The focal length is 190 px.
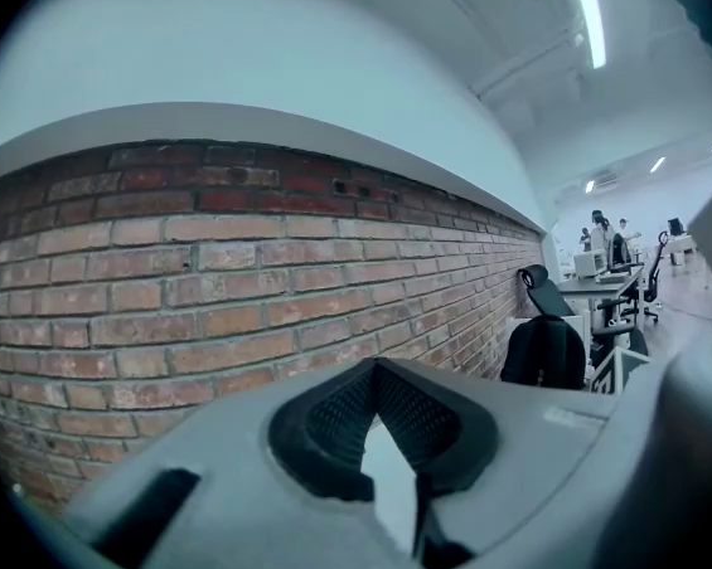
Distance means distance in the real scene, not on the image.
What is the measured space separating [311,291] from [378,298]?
173 mm

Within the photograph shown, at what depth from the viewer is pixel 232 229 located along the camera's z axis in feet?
1.082

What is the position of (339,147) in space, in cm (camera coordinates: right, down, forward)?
(-4.2, -31.3, 37.6)

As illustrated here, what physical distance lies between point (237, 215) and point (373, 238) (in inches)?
12.87

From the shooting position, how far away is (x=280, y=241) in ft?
1.235

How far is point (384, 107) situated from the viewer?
0.387m

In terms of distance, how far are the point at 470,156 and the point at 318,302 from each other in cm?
85.5

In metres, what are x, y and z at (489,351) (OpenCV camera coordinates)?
(0.629, 0.334, 0.771)

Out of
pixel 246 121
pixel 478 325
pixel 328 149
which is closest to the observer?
pixel 246 121

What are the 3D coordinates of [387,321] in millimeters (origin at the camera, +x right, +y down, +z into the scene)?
(81, 98, 490)

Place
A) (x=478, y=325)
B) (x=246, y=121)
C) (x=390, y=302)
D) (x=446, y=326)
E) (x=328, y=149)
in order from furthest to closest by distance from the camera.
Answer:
(x=478, y=325) > (x=446, y=326) > (x=390, y=302) > (x=328, y=149) > (x=246, y=121)

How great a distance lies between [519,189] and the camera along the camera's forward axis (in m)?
1.153

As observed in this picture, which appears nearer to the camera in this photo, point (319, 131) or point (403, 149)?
point (319, 131)

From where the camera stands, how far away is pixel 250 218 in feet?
1.141

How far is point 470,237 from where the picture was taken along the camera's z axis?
0.780 meters

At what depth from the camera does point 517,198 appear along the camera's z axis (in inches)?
39.81

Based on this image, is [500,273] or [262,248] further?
[500,273]

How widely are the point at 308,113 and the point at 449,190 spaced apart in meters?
0.590

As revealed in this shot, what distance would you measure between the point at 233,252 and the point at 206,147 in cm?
25.3

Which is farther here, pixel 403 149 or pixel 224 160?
pixel 403 149

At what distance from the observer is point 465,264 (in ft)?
2.368

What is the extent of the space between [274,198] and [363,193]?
24.2 cm

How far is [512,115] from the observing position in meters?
1.477
